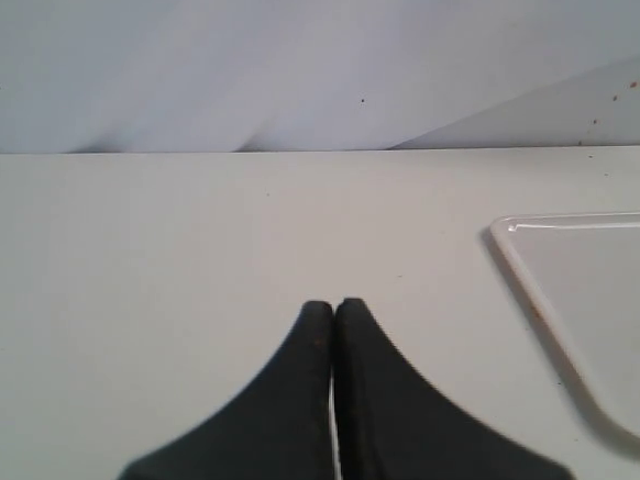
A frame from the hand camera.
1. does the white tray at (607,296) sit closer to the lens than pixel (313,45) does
yes
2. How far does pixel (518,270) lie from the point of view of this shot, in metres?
The camera is 0.442 m from pixel (518,270).
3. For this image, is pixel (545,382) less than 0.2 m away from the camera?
no
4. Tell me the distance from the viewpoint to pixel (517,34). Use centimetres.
Around 60.3 cm.
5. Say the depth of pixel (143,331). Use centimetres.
40.3 cm from the camera.
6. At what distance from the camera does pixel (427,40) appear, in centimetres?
60.4 cm.
